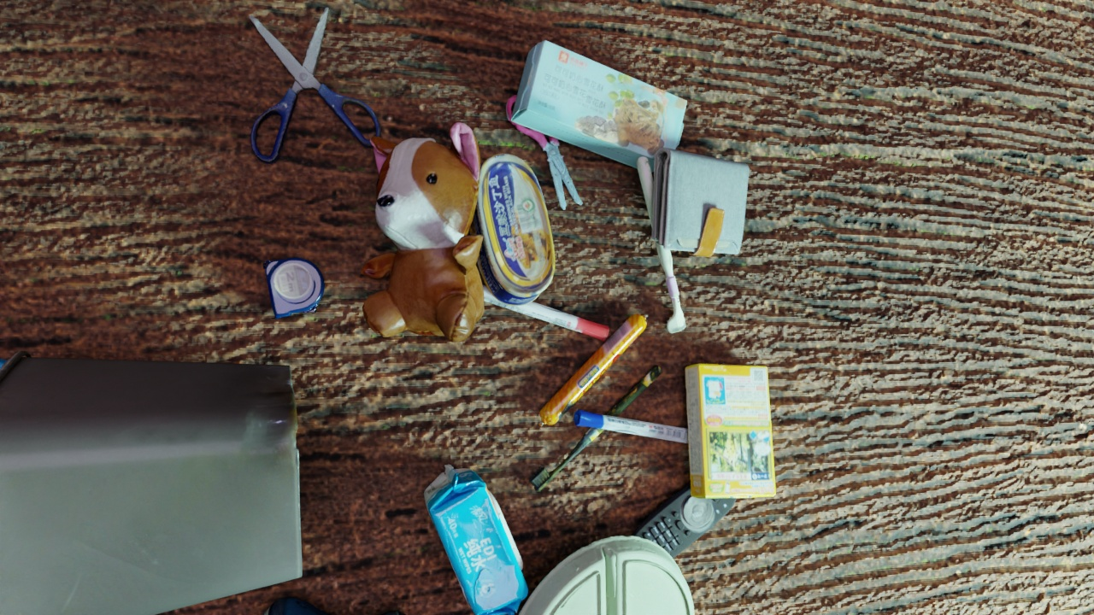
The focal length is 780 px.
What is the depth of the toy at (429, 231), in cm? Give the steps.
Edge pixels: (457, 122), (463, 341)
Real size across the view ≈ 20.5 cm
Size in the image = √((463 - 457)² + (341 - 122)²) = 219 px
Distance = focal length · real size / size in the image = 780 · 20.5 / 219 = 73.0 cm
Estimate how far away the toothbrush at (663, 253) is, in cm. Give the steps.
Edge pixels: (644, 157), (678, 332)
Real size across the view ≈ 18.8 cm
Size in the image = √((678 - 644)² + (332 - 157)²) = 178 px
Distance = focal length · real size / size in the image = 780 · 18.8 / 178 = 82.4 cm
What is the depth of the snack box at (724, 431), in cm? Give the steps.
Edge pixels: (728, 364), (734, 498)
Real size across the view ≈ 14.3 cm
Size in the image = √((734 - 728)² + (498 - 364)²) = 134 px
Distance = focal length · real size / size in the image = 780 · 14.3 / 134 = 83.2 cm
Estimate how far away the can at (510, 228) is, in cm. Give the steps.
Edge pixels: (505, 153), (521, 304)
Real size across the view ≈ 15.2 cm
Size in the image = √((521 - 505)² + (304 - 153)²) = 152 px
Distance = focal length · real size / size in the image = 780 · 15.2 / 152 = 78.0 cm
